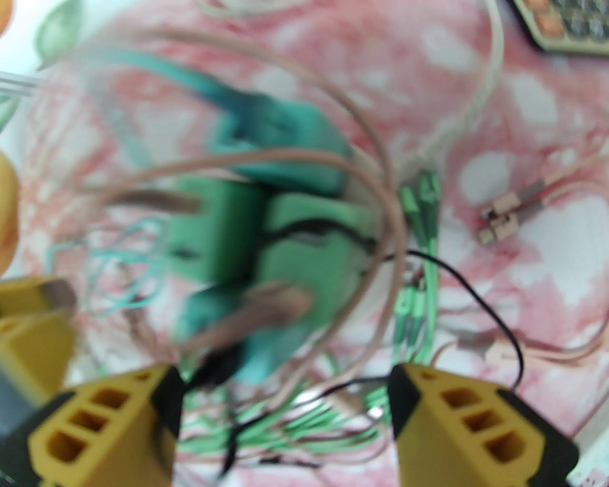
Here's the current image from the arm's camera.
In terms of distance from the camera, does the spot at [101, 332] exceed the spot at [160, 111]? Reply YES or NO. YES
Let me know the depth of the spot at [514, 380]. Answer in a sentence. The distance between the camera and the spot at [514, 380] comes out to 12.3 cm.
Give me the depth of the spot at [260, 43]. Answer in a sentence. Measured from the camera, the spot at [260, 43] is 18.4 cm away.
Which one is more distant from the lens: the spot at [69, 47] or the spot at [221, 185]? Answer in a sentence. Between the spot at [221, 185] and the spot at [69, 47], the one that lies farther from the camera is the spot at [69, 47].
